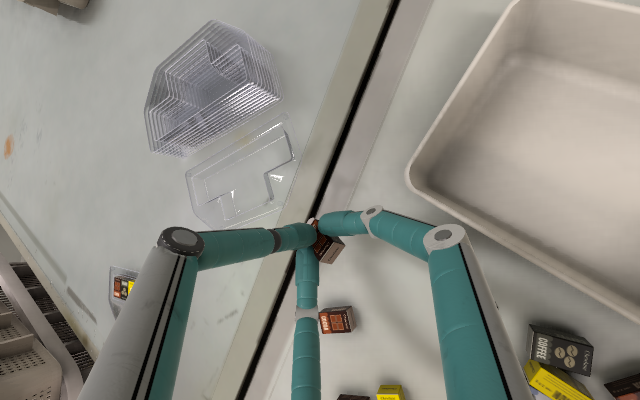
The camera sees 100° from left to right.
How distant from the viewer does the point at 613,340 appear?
0.477 ft

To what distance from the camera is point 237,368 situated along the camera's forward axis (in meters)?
0.264

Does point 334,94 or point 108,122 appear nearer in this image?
point 334,94

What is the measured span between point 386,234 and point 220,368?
0.258 meters

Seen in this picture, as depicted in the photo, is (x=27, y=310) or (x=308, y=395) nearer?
(x=308, y=395)

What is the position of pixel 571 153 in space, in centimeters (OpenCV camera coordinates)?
(14.3, -2.6, 15.3)

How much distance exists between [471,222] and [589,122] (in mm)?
94

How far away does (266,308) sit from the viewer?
250mm

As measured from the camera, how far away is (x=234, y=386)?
0.871ft

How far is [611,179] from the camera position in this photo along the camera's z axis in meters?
0.145

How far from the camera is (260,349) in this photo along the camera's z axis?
26.2 centimetres

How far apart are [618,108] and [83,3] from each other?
65.3cm

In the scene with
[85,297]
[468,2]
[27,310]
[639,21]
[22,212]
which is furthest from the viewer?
[22,212]

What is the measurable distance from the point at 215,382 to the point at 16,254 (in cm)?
301.0

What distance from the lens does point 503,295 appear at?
0.168m

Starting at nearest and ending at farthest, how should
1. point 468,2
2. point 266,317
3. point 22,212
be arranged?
point 468,2 < point 266,317 < point 22,212

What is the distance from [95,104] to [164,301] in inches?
19.20

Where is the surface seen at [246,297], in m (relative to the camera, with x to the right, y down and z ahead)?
(-0.072, 0.095, 0.263)

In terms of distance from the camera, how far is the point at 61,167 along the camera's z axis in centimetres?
45.4

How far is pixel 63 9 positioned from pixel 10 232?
0.449 meters

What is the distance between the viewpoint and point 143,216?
344 millimetres

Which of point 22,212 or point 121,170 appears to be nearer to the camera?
point 121,170

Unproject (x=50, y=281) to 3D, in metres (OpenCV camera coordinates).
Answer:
(-0.463, 0.140, 0.461)
